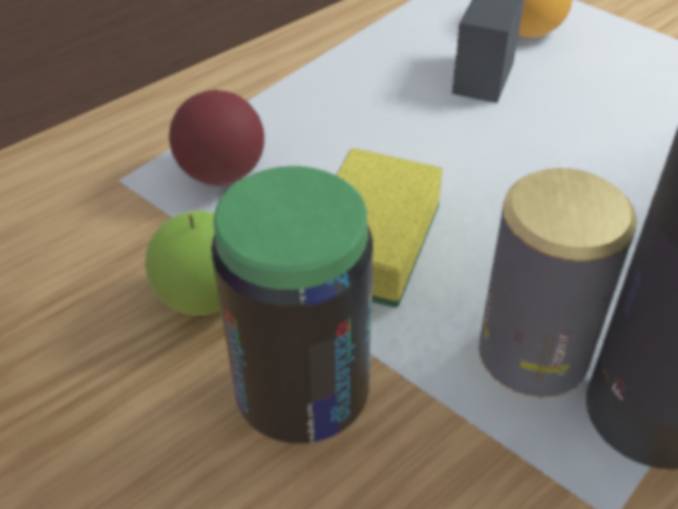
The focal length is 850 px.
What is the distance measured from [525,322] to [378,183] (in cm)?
16.1

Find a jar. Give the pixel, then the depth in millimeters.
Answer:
(295, 300), 374 millimeters

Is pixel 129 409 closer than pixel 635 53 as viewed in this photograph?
Yes

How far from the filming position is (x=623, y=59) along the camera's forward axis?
2.365 feet

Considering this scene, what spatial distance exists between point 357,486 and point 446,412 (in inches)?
2.67

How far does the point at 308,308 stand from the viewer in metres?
0.38

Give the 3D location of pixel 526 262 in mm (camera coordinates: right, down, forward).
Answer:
(91, 4, 410)

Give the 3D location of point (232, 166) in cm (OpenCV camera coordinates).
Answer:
(-7.2, -5.9, 57.5)

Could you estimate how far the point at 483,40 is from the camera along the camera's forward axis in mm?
641

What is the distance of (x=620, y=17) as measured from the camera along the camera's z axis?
769 mm

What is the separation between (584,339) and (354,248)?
0.15 meters

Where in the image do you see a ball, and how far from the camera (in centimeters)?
(217, 137), 56.2 centimeters

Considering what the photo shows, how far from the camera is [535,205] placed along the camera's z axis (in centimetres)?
41.4

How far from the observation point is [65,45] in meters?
2.37

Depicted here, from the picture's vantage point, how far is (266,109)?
0.67 meters

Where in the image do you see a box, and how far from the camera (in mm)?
[486,43], 642 mm

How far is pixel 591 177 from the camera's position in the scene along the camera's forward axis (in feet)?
1.41

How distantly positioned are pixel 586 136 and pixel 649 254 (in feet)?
0.96
